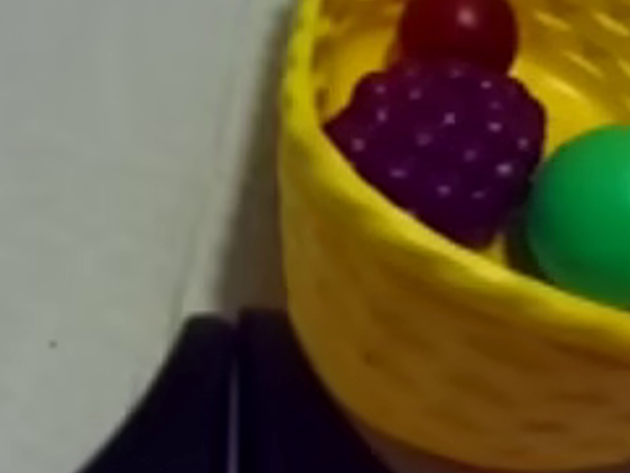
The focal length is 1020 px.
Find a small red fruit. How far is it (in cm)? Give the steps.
Location: (458, 16)
Edge pixels: (402, 16), (516, 25)
Span in pixels = √((516 − 402)² + (25 − 16)²) = 114 px
Actual span ≈ 4.4 cm
Depth = focal length × actual span ÷ span in pixels = 1020 × 4.4 ÷ 114 = 39.4 cm
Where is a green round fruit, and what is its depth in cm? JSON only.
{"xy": [620, 212], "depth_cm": 31.3}
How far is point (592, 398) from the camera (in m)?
0.23
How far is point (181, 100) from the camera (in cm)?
37.3
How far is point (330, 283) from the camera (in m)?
0.25
